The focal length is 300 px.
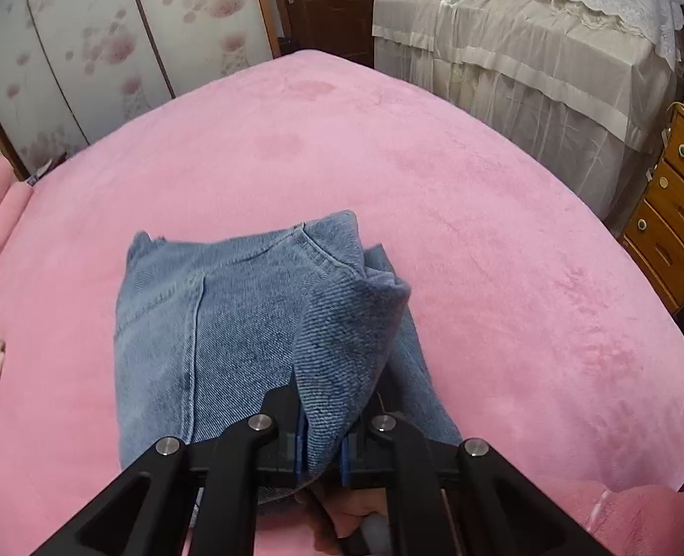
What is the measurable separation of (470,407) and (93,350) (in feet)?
1.65

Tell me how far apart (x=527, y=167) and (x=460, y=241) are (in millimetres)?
272

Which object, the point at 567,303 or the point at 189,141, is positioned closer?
the point at 567,303

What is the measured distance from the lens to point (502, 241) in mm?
393

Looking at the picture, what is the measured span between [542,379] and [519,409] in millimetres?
46

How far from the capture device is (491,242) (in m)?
0.40

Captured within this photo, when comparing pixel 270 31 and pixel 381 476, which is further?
pixel 270 31

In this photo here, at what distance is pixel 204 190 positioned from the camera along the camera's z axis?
53.5cm

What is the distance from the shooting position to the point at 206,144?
0.67m

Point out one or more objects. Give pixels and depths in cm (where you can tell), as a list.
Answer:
- blue denim jacket (214,329)
- floral wardrobe (100,53)
- draped bed (530,53)
- pink bed (480,245): 39.4 cm
- wooden drawer chest (683,206)

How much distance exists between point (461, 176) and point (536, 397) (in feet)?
1.22

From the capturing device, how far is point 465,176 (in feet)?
1.58

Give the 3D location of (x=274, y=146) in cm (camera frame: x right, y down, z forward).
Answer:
(-14.1, -28.2, 59.9)

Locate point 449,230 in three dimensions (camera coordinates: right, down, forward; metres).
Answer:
(0.154, -0.068, 0.414)

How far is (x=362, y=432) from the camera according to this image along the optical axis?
0.08 meters

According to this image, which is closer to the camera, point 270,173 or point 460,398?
point 460,398

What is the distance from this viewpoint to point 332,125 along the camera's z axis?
0.63 meters

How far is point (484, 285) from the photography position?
0.36 metres
